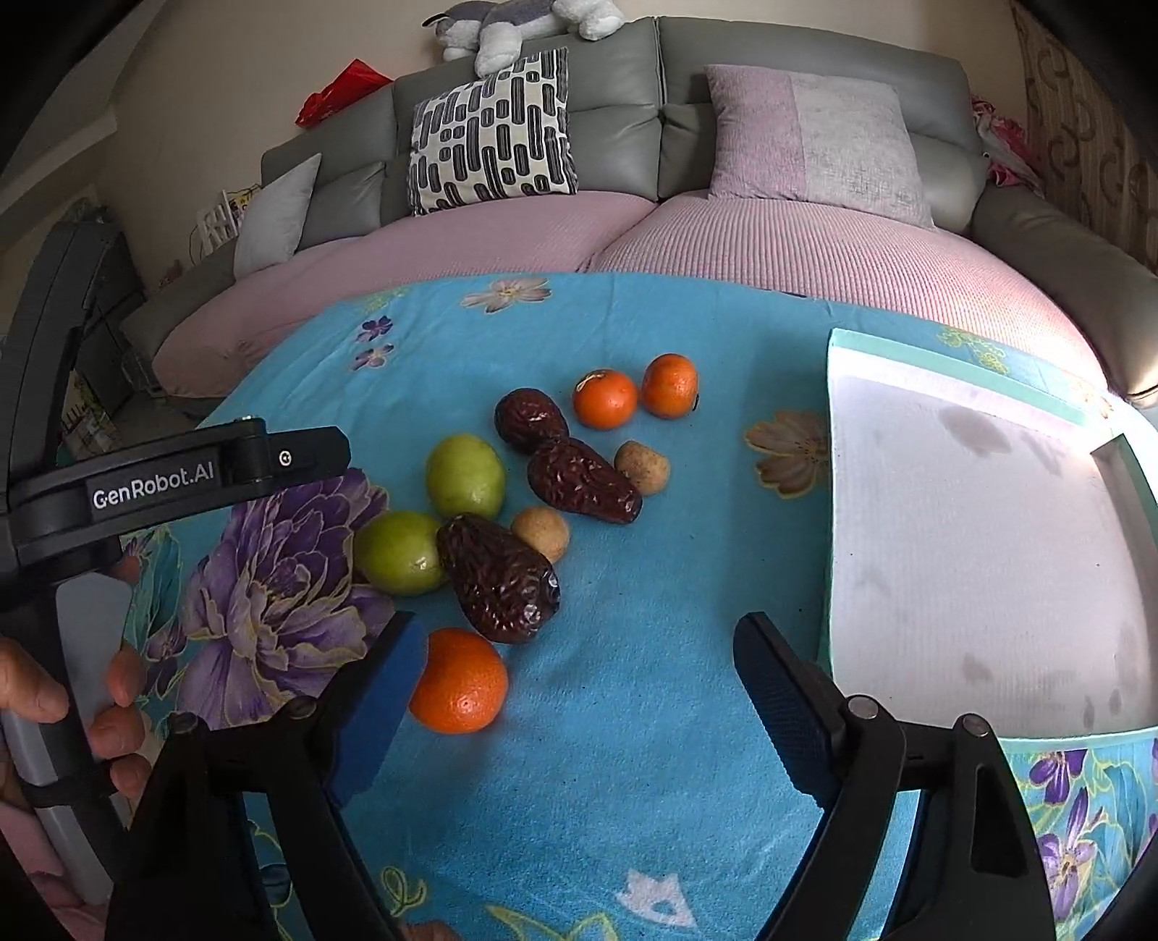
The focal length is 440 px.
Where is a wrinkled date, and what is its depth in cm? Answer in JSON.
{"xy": [504, 583], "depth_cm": 15.3}
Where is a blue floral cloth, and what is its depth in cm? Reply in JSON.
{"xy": [624, 802], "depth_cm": 12.1}
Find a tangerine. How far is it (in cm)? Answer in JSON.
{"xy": [460, 694], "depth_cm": 13.2}
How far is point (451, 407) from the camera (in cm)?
27.8
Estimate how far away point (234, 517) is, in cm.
23.7
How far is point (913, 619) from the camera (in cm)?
13.9
